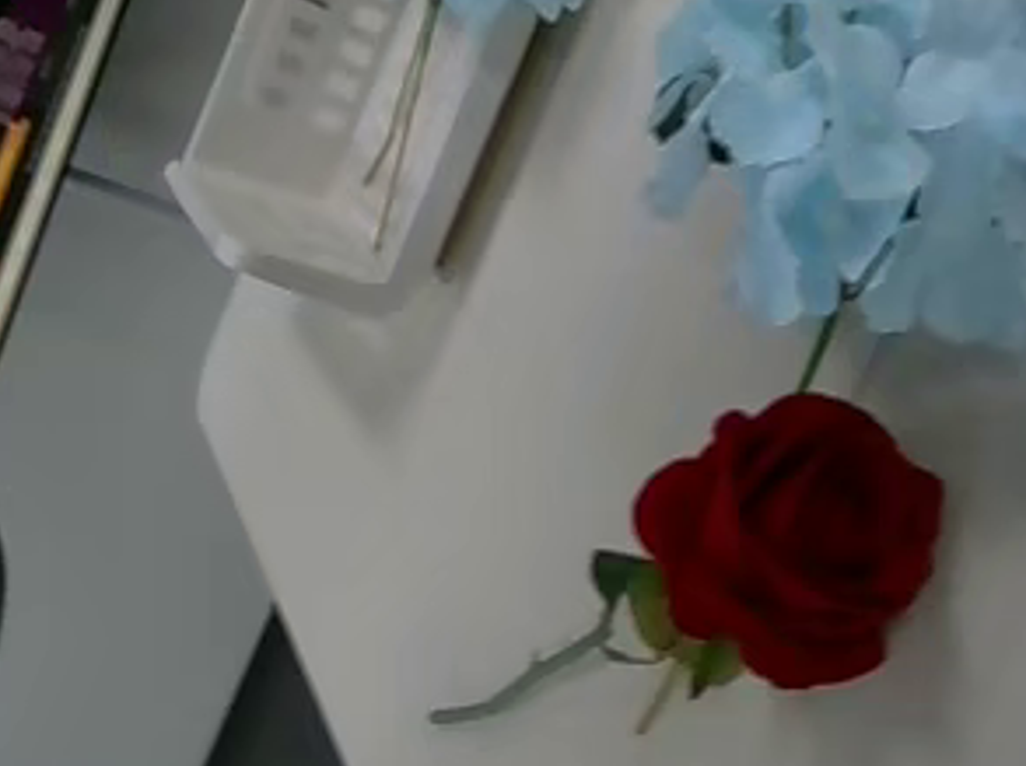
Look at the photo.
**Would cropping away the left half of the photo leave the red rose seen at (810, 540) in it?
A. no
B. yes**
B

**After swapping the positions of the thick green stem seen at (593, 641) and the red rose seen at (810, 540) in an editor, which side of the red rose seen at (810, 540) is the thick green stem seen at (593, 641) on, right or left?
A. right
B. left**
A

